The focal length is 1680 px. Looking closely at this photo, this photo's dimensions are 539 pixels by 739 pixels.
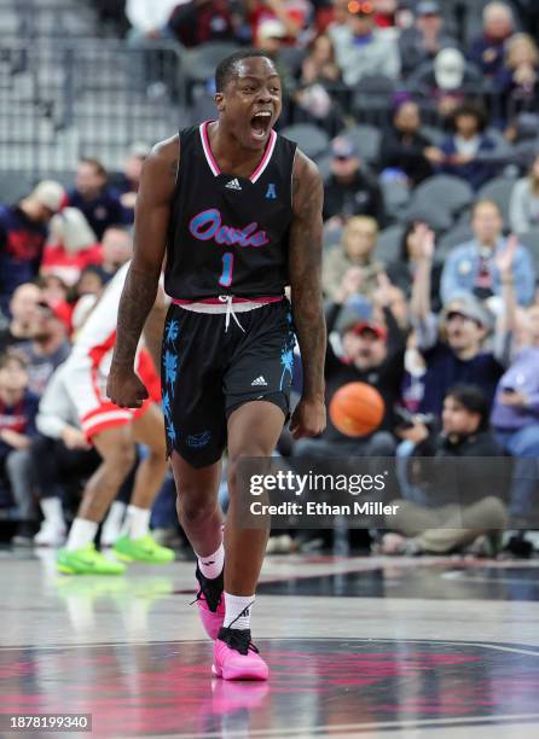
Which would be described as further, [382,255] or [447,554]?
[382,255]

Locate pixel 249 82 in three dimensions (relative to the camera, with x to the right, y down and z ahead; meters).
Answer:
(-0.07, -0.99, 5.79)

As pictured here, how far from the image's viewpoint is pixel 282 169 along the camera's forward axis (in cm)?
598

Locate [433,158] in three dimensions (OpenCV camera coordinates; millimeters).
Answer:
(1564, -2014, 16016)

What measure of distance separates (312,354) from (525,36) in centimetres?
1182

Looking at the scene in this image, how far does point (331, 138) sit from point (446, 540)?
642 cm

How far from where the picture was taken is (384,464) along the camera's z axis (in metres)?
6.95

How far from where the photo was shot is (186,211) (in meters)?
5.93

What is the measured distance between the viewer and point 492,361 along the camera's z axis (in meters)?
12.6

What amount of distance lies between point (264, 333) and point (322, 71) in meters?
11.8

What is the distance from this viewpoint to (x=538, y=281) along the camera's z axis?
563 inches

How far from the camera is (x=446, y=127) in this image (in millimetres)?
16703

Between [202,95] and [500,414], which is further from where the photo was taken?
[202,95]

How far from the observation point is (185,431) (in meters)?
5.99

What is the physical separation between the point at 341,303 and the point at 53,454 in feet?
8.55

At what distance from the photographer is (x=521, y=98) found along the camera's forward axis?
17062 millimetres

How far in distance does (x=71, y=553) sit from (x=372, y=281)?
14.2 feet

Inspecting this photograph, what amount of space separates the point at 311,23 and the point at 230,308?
536 inches

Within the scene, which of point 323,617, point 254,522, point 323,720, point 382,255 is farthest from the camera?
point 382,255

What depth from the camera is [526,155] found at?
16.1 m

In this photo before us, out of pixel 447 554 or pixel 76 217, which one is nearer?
pixel 447 554

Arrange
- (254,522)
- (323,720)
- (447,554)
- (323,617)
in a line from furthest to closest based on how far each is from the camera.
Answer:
(447,554), (323,617), (254,522), (323,720)

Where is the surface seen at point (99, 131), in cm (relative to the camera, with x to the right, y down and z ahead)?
(-186, -261, 1836)
